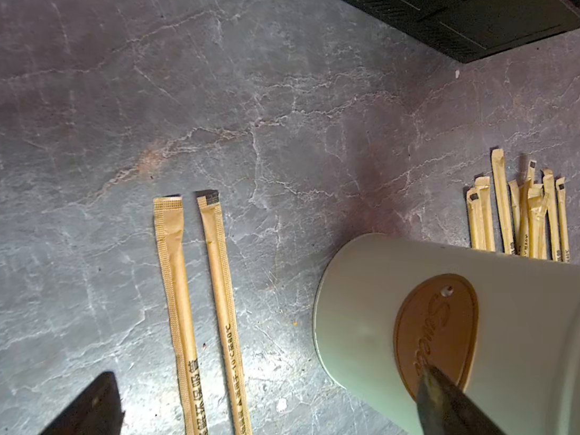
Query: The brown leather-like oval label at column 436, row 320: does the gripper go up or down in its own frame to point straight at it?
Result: Down.
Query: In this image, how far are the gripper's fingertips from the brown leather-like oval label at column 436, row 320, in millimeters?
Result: Roughly 110 millimeters.
